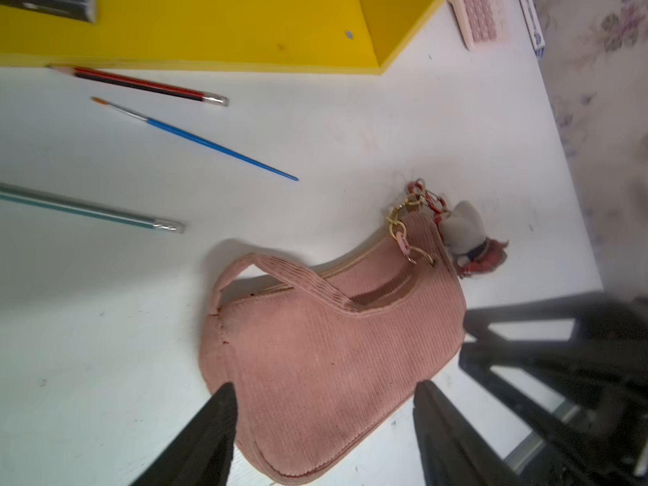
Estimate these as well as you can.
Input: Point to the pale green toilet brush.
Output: Not in view.
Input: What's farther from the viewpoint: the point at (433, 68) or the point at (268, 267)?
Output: point at (433, 68)
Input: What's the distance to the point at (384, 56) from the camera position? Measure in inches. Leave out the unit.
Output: 11.9
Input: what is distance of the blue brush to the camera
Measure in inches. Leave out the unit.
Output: 9.1
